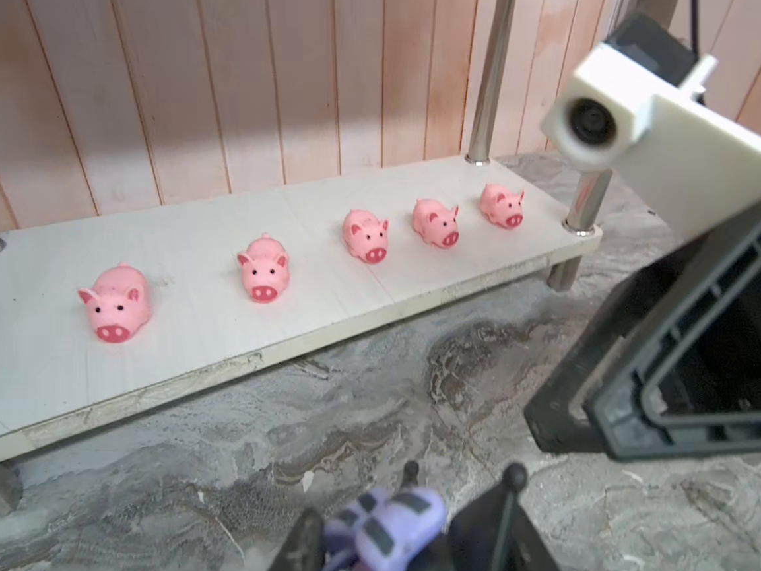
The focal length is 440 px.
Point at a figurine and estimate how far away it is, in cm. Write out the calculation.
Pixel: (119, 309)
Endpoints: (103, 273), (135, 333)
Size in pixels = √((135 - 103)² + (333 - 273)²) = 68 px
Real size ≈ 4.0 cm
Depth = focal length · real size / size in pixels = 440 · 4.0 / 68 = 25.9 cm
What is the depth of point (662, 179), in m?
0.15
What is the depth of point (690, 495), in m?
0.29
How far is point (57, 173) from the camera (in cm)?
45.5
